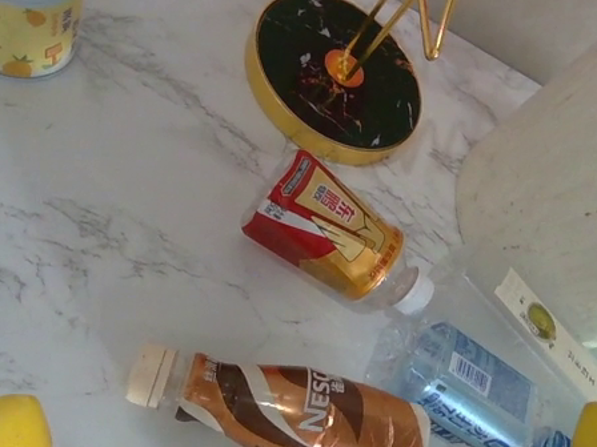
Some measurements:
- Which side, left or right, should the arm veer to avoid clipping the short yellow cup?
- right
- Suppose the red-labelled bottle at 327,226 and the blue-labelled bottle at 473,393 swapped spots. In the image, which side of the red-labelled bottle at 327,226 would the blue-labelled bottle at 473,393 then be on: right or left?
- left
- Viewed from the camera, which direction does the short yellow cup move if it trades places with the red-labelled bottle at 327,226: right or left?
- right
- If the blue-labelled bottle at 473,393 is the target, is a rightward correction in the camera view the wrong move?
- no
